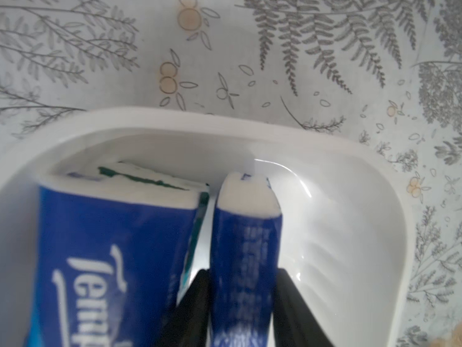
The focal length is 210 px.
Q: Up or down, going by the wrist camera, to point the end effector at the neighbour packet at (114, 233)? Answer in a sentence.
A: Aiming the end effector at the neighbour packet at (114, 233) requires, in the camera image, a move up.
Q: Compute the x-y correction (gripper frame, no approach) needed to point the gripper at the dark blue packet at (245, 233). Answer in a sentence.
A: The end effector points straight at the dark blue packet at (245, 233) after shifting 0.1 centimetres right and 3.3 centimetres up.
Q: Whether the neighbour packet at (114, 233) is to the gripper's right.
A: no
